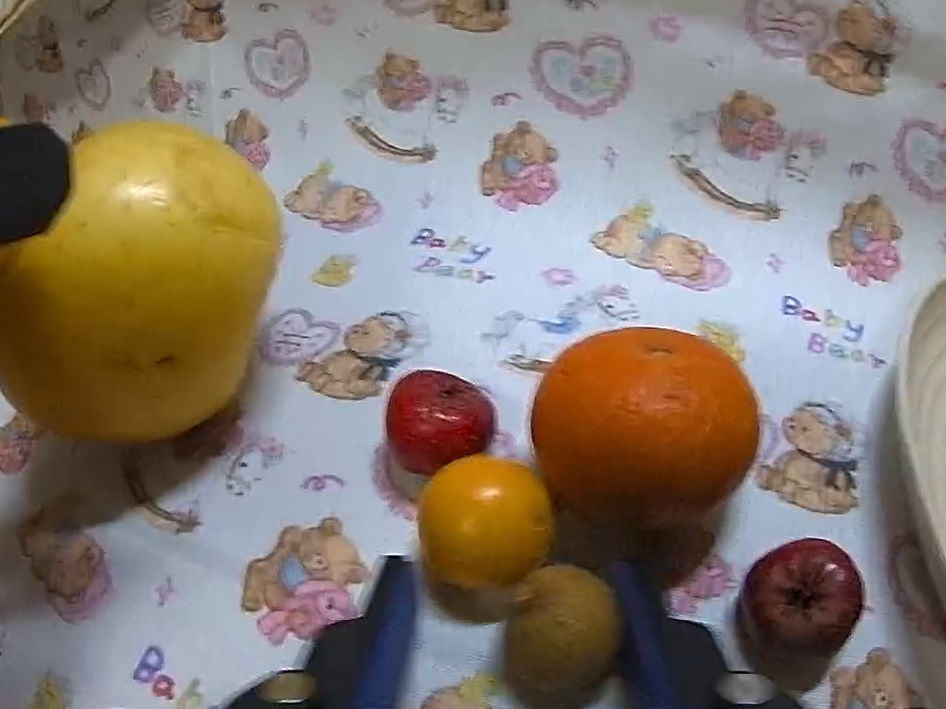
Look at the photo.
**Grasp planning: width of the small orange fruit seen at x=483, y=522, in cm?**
2.7

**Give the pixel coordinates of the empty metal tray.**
No empty metal tray visible.

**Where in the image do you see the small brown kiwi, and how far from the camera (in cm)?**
x=561, y=634, 10.2 centimetres

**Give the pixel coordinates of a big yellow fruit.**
x=133, y=281

